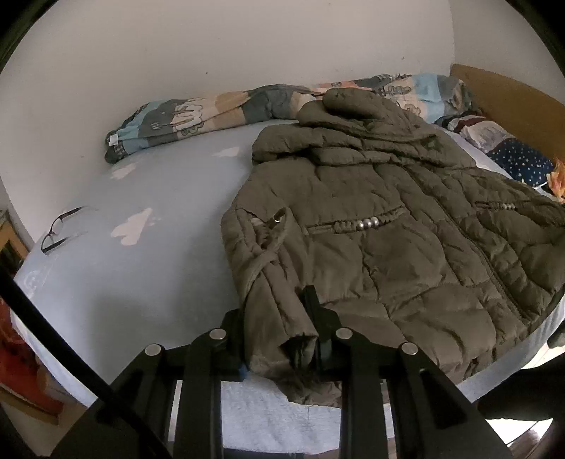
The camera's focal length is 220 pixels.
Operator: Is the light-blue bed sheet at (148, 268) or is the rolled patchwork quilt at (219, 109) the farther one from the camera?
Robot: I think the rolled patchwork quilt.
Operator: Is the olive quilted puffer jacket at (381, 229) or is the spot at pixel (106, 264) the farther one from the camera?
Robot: I think the spot at pixel (106, 264).
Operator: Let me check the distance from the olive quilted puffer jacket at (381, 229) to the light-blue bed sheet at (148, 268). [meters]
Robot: Straight line: 0.283 m.
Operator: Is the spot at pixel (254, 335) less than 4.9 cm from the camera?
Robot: no
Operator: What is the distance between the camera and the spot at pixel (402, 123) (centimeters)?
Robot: Looks like 31.9 cm.
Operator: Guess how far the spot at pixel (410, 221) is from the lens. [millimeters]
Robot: About 208 mm.
